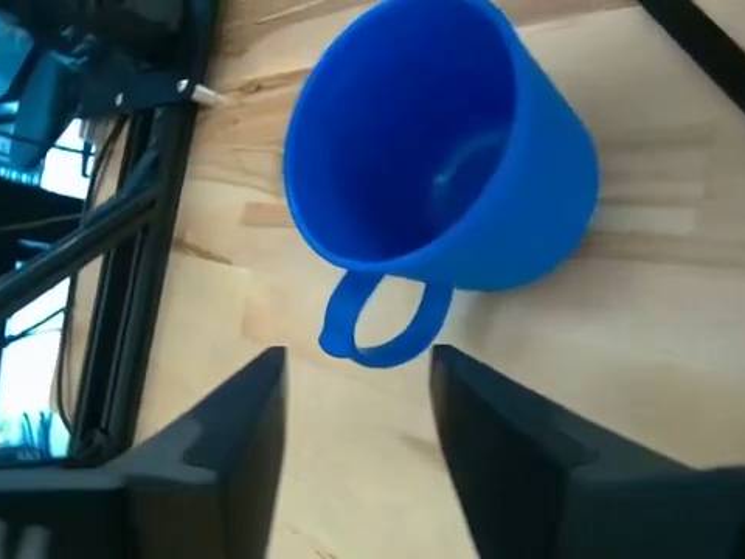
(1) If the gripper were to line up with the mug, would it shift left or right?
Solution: Right.
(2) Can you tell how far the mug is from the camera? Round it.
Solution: 9 inches.
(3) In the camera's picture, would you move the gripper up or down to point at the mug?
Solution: Up.
